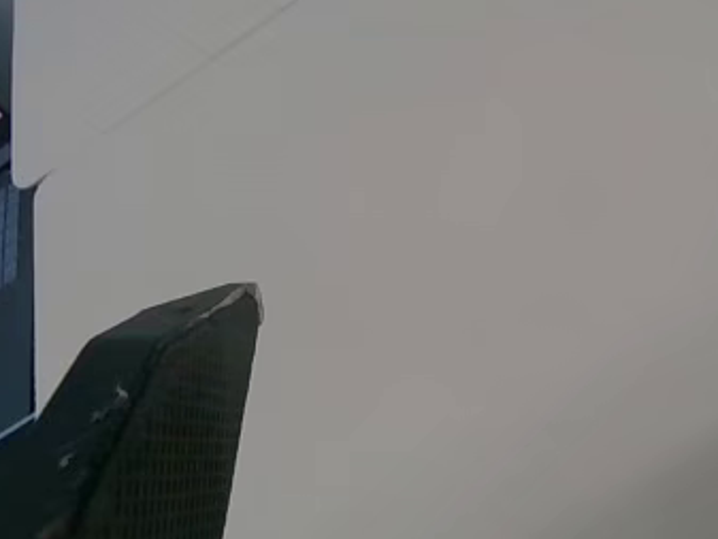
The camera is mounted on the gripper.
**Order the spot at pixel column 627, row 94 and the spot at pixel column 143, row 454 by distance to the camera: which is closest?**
the spot at pixel column 143, row 454

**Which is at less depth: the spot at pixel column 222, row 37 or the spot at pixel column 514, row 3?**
the spot at pixel column 514, row 3

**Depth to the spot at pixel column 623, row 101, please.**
22.5 centimetres

